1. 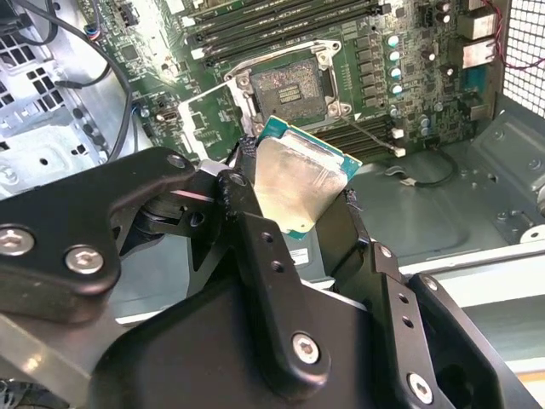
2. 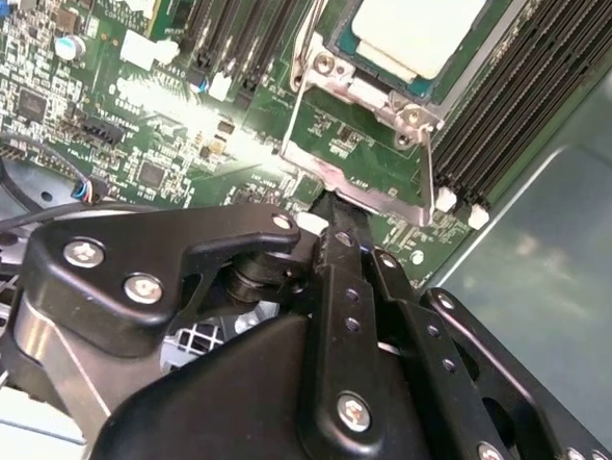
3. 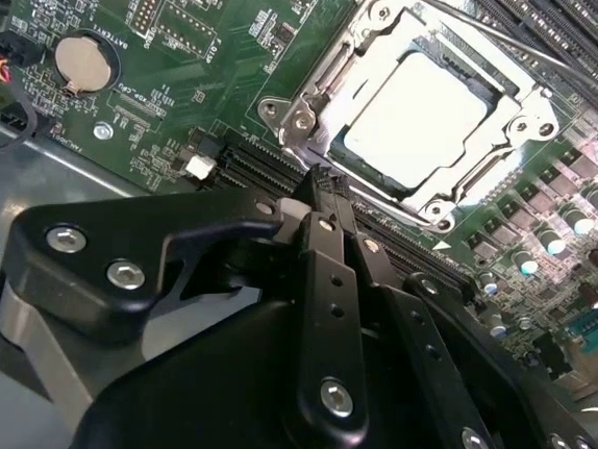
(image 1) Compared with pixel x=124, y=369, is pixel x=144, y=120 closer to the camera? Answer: no
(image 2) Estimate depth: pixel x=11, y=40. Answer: The distance from the camera to pixel x=11, y=40 is 17.3 centimeters.
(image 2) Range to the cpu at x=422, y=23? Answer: From where the picture was taken, the cpu at x=422, y=23 is about 16.4 centimeters away.
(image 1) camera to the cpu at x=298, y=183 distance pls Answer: Along the camera's viewing axis, the cpu at x=298, y=183 is 14.6 centimeters out.
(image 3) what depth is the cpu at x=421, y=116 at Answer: Relative to the camera, the cpu at x=421, y=116 sits at a depth of 15.3 centimeters.
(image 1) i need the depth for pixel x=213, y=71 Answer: Pixel x=213, y=71 is at a depth of 29.3 centimeters.
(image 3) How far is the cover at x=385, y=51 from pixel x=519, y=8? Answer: Pixel x=519, y=8 lies at a distance from the cover at x=385, y=51 of about 4.6 centimeters.
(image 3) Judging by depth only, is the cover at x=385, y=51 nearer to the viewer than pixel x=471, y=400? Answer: no
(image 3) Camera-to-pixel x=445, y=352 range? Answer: In camera coordinates, pixel x=445, y=352 has a depth of 8.6 centimeters.
